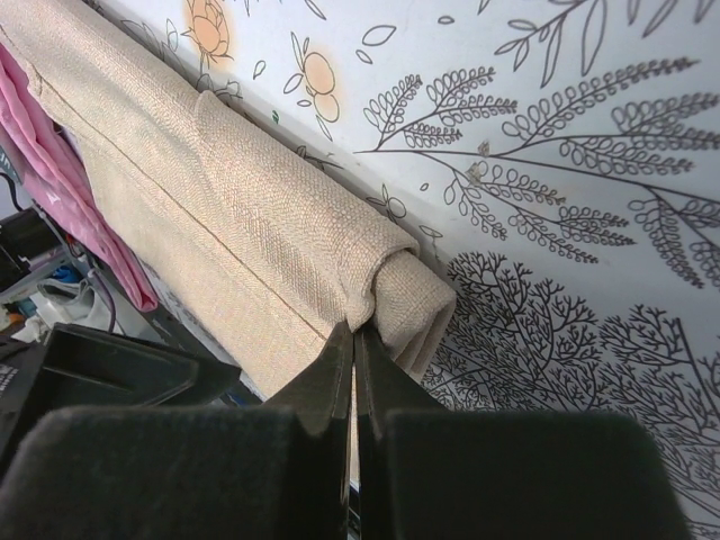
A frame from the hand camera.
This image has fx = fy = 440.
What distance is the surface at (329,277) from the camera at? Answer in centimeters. approximately 12.7 cm
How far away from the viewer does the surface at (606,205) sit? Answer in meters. approximately 0.074 m
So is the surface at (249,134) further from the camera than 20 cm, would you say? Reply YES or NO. NO
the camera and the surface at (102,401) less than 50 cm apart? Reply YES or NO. YES
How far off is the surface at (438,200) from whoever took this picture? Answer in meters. approximately 0.100 m
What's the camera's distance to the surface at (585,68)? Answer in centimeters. approximately 6.5 cm
